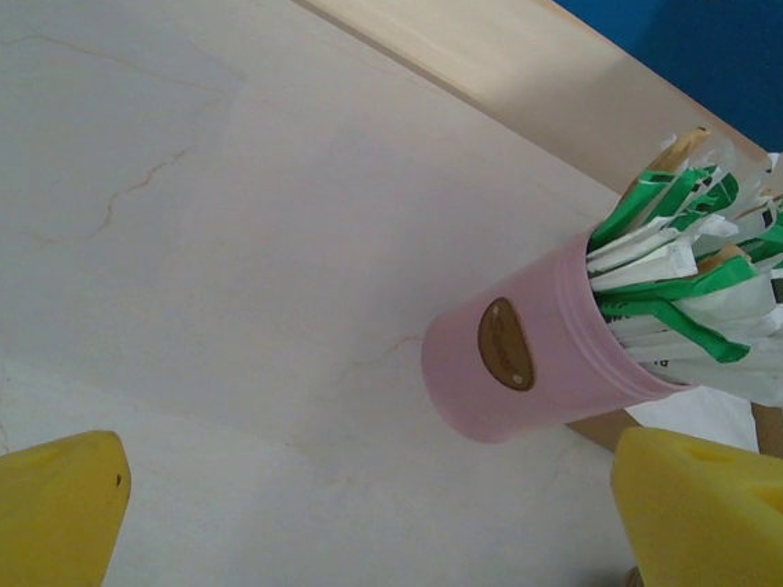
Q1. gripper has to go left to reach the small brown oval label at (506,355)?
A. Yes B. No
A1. B

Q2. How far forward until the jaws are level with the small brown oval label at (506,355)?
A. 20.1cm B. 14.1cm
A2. A

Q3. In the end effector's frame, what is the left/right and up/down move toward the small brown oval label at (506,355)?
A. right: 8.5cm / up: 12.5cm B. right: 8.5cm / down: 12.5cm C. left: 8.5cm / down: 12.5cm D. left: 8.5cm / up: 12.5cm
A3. B

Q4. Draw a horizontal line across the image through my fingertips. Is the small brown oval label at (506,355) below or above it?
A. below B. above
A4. B

